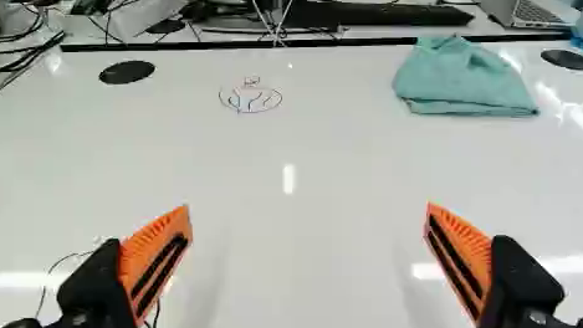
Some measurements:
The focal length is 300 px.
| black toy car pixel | Not visible |
| folded green towel (x, y) | (465, 78) |
| white counter position in the image | (281, 162) |
